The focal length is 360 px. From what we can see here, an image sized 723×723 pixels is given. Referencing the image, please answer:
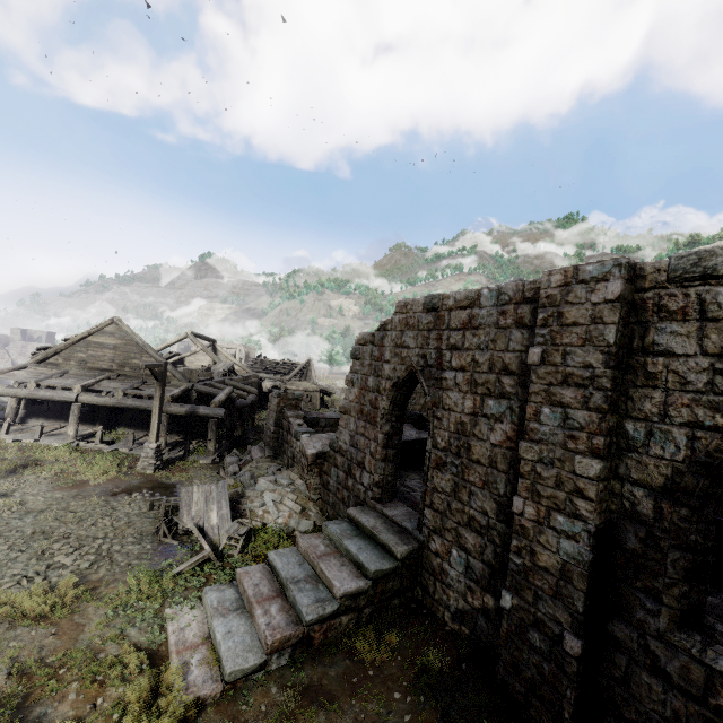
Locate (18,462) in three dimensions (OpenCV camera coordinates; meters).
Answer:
(-13.96, 4.12, 14.72)

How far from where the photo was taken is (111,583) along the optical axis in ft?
27.7

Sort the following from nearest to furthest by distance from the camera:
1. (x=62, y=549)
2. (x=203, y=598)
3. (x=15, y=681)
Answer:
(x=15, y=681) → (x=203, y=598) → (x=62, y=549)

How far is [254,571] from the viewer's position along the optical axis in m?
8.65

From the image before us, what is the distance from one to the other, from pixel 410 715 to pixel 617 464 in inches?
205

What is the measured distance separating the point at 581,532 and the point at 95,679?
8.35m

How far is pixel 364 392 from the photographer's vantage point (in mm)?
11484

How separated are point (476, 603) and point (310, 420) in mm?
12536

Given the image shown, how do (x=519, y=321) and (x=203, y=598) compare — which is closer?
(x=519, y=321)

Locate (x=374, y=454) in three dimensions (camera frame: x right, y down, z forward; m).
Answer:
(0.38, 2.76, 10.69)

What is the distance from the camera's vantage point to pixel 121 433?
1898 centimetres

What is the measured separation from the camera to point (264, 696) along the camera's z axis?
6.27m

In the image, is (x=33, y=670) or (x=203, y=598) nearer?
(x=33, y=670)

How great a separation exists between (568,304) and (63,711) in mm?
10238

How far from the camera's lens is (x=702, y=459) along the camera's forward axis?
15.2 feet

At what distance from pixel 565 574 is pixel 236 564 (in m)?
7.92

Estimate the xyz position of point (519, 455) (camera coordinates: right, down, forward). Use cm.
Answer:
(279, 167, 639)

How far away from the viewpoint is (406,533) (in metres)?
9.09

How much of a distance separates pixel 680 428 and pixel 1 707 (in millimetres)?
10717

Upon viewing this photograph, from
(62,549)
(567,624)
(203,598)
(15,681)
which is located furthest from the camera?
(62,549)

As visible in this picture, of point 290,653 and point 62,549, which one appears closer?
point 290,653

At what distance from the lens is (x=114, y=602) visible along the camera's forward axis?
7.70m

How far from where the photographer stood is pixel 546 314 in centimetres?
626
